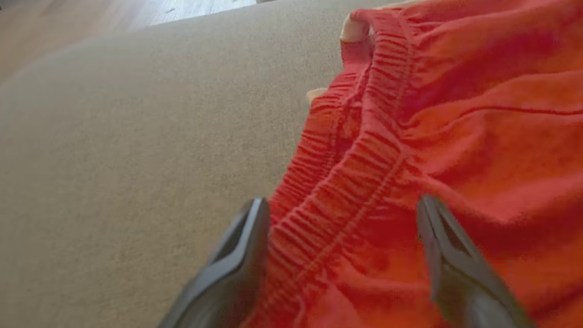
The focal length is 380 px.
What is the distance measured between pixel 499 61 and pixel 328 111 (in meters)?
0.08

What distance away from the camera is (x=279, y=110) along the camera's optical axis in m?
0.21

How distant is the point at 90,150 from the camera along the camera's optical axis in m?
0.23

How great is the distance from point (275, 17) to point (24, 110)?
0.642 ft

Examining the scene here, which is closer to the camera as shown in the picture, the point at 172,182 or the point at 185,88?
the point at 172,182

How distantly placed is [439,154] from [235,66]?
0.17m

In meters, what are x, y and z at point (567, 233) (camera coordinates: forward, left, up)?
(0.106, -0.084, -0.022)

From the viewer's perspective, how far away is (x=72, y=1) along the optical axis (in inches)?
58.39

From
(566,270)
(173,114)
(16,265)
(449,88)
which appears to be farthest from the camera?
(173,114)

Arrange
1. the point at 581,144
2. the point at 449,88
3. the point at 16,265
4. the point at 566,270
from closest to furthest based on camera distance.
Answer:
the point at 566,270, the point at 581,144, the point at 449,88, the point at 16,265

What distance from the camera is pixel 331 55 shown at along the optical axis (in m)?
0.24

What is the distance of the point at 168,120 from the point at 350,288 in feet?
0.54

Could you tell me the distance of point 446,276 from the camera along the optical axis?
7.5cm

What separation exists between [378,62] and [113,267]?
5.46 inches

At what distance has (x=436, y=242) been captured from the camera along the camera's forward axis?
0.270 ft

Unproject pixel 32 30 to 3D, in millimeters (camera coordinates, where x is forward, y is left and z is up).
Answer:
(1355, 877, 456)

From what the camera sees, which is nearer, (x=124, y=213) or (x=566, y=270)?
(x=566, y=270)

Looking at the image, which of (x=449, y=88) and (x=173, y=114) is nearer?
(x=449, y=88)

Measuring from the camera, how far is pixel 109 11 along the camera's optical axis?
134.3 centimetres

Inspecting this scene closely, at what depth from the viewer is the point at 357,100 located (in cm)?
15.1

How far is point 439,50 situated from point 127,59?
0.25 meters

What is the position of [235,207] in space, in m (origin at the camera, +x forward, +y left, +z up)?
(0.172, 0.024, -0.019)

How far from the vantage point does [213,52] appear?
28.1 centimetres
